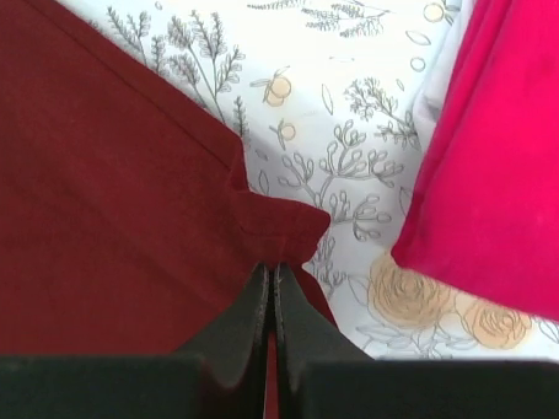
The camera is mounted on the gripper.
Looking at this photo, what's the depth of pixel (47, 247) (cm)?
22.5 centimeters
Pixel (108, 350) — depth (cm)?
22.4 centimeters
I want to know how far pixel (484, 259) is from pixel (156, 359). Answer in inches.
5.9 inches
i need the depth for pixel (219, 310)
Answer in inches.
8.4 inches
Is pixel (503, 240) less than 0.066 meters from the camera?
no
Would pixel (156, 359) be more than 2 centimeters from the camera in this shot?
yes
